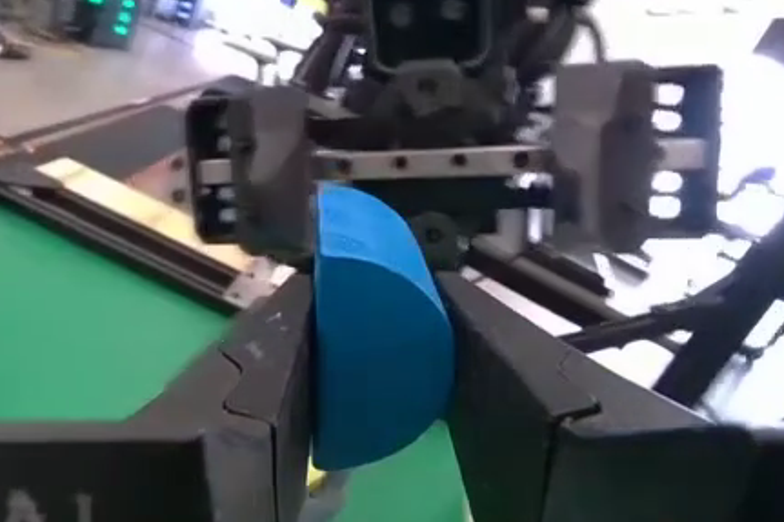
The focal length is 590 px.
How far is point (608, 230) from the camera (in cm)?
18.1
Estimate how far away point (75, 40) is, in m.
4.357
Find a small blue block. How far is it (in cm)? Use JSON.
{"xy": [384, 326], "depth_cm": 8.7}
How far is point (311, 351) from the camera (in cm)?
9.1
